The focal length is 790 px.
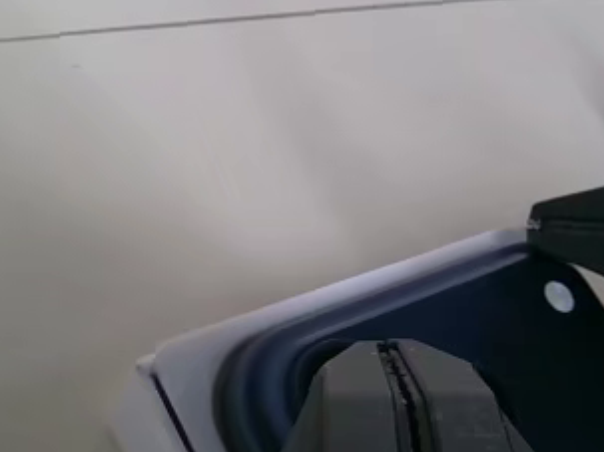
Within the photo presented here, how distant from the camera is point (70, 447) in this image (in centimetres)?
11.2

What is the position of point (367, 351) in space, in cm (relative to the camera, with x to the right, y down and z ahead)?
(0.8, 1.5, 9.1)

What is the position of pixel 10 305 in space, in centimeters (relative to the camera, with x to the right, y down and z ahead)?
(-4.5, 1.3, 12.2)

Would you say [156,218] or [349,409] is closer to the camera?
[349,409]

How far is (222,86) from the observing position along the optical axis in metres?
0.169

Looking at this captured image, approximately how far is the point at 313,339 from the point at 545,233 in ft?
0.178

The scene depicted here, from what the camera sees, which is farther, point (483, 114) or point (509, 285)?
point (483, 114)

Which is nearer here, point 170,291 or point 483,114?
point 170,291

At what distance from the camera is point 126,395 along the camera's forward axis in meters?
0.114

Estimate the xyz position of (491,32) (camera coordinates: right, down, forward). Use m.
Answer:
(0.053, -0.054, 0.226)

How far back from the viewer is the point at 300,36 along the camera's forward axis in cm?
18.9

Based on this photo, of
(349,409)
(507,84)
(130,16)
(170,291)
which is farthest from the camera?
(507,84)

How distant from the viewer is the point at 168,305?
13.3cm

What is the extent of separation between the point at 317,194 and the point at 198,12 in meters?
0.051

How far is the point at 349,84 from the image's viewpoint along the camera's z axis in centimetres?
18.7

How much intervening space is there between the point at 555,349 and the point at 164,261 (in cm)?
6.9

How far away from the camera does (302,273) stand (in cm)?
14.9

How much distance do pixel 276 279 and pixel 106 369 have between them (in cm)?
3.7

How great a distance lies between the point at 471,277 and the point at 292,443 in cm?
7.0

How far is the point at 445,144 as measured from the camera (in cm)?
18.9

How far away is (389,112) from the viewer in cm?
18.7

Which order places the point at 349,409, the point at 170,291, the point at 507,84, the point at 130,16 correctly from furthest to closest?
the point at 507,84 → the point at 130,16 → the point at 170,291 → the point at 349,409

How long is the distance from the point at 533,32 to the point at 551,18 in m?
0.014
